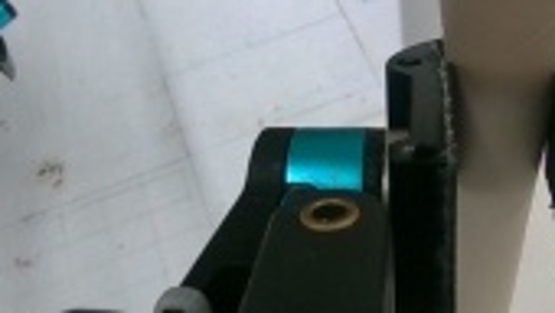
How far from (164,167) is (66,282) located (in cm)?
8.0

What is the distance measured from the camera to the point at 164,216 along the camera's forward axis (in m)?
0.438

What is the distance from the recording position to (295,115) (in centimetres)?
45.6

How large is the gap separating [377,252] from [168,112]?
41.8 centimetres

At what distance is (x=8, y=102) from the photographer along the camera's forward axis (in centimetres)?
49.4

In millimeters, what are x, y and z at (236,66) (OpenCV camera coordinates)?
(-25, -60, 480)

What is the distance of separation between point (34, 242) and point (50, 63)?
0.414ft

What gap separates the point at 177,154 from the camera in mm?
456

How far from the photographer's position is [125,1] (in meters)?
0.521

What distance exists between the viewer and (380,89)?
1.489ft

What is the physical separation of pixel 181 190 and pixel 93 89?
0.099m

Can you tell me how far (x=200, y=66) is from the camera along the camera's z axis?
1.588 feet

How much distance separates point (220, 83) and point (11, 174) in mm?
132

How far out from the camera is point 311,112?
45.5 cm

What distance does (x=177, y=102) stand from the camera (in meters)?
0.474

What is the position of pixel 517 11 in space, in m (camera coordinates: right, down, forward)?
(0.028, -0.017, 0.079)

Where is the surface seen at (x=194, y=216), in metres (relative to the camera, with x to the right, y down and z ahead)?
(-0.045, 0.034, 0.435)

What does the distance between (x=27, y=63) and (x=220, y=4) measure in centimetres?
13.0
